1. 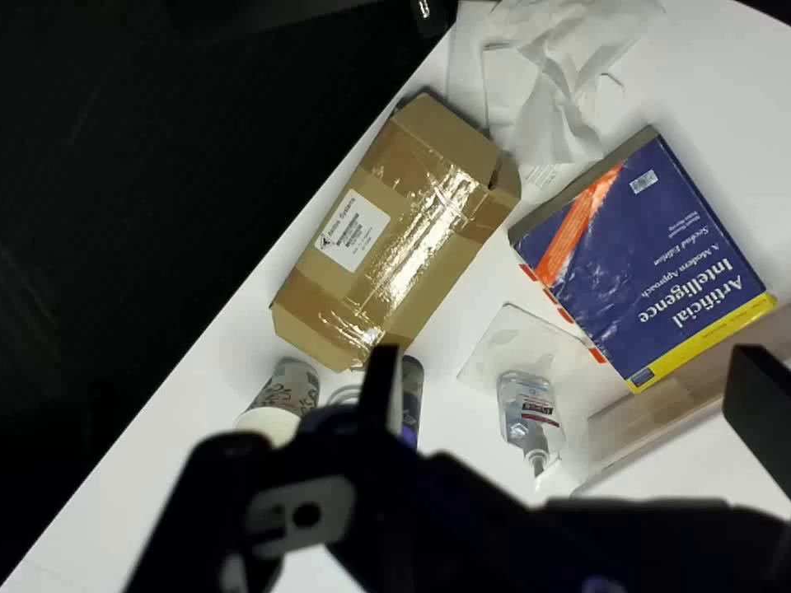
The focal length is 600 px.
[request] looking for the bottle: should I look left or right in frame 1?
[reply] right
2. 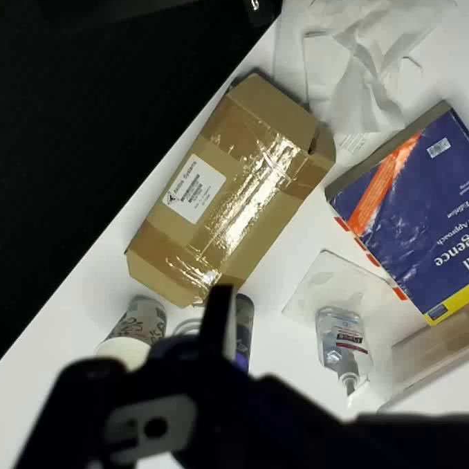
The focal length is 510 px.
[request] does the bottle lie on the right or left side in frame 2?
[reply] right
